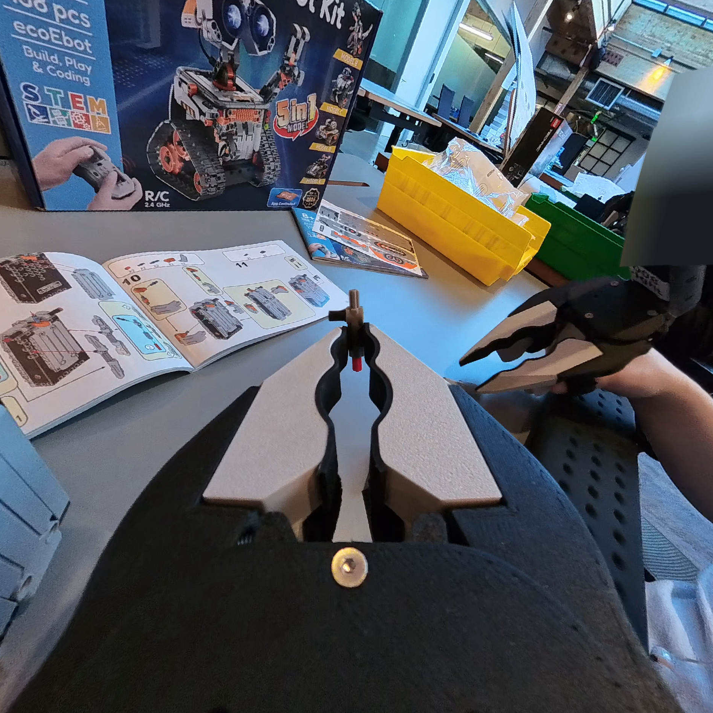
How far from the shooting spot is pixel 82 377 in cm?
16.5

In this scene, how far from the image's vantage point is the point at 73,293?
0.19 m

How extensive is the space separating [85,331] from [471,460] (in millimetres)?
220

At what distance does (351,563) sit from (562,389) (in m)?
0.29

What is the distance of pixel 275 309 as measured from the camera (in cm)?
27.7

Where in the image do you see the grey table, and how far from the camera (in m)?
(408, 314), 0.365 m

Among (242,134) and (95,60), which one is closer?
(95,60)

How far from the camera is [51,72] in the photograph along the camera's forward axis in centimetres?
20.5

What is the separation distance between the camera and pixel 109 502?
14.6 centimetres

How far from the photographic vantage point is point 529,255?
1.908 feet

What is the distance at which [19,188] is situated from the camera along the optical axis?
262mm

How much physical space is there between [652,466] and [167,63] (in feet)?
7.70

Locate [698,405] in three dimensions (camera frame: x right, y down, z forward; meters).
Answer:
(0.319, 0.046, 0.283)

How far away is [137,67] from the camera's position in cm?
23.0

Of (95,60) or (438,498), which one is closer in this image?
(438,498)

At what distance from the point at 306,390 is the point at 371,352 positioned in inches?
1.35

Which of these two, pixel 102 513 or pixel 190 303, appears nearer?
pixel 102 513

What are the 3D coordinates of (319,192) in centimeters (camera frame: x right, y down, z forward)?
(-5.5, -24.1, 44.6)
